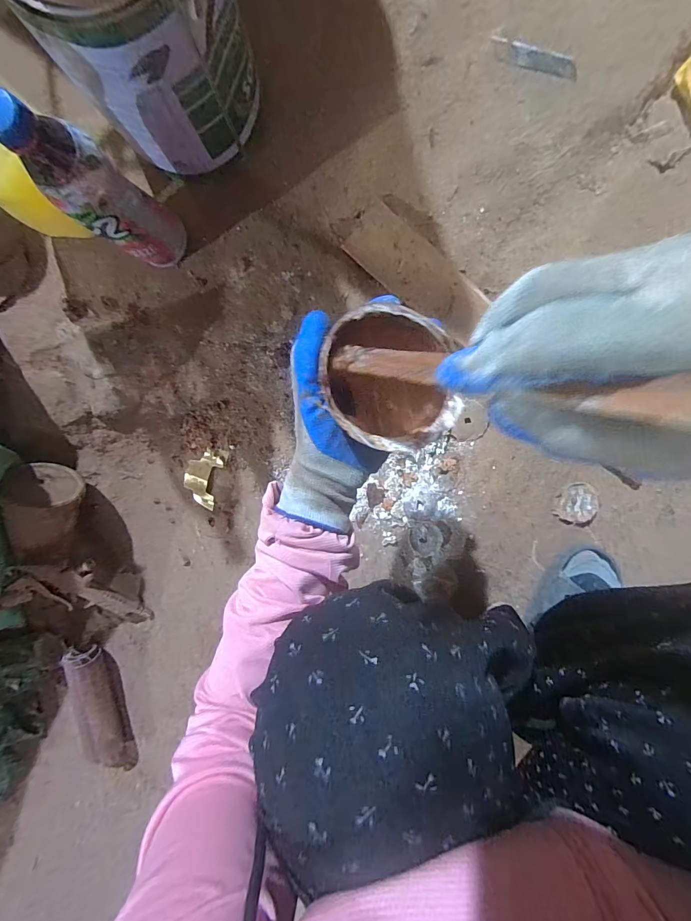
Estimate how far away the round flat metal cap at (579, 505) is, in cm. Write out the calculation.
Edge pixels: (554, 505), (599, 505)
True size: about 6.2 cm
Apparent size = 599 - 554 = 45 px
Focal length: about 380 px
Distance = focal length * true size / apparent size = 380 * 6.2 / 45 = 52.4 cm
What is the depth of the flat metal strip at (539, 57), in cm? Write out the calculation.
Edge pixels: (493, 46), (576, 72)
True size: about 10.1 cm
Apparent size = sqrt((576 - 493)^2 + (72 - 46)^2) = 87 px
Distance = focal length * true size / apparent size = 380 * 10.1 / 87 = 44.1 cm
